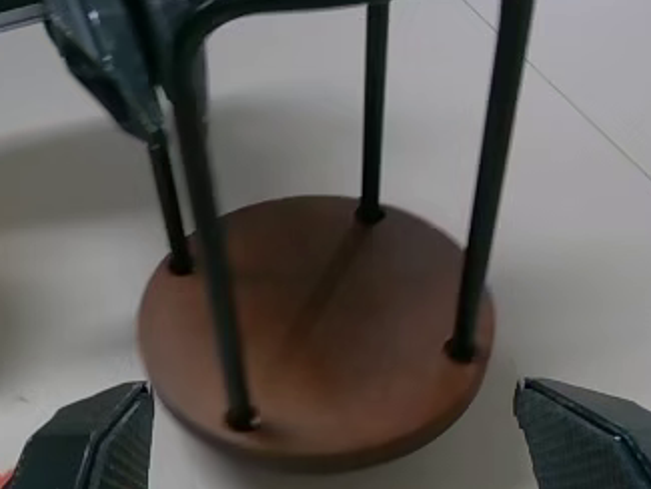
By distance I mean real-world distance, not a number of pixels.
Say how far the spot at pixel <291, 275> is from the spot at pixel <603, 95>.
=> They're about 20.3 centimetres apart.
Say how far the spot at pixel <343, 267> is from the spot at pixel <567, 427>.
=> They're about 16.5 centimetres apart.
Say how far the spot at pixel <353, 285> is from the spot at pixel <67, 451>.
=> They're about 17.7 centimetres apart.
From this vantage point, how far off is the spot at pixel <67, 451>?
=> Estimated at 7.3 centimetres.
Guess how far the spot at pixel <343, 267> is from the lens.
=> Somewhere near 25.2 centimetres.
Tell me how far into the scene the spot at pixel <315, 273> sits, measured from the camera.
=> Close to 25.1 centimetres.
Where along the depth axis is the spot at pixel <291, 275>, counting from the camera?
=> Approximately 25.1 centimetres.
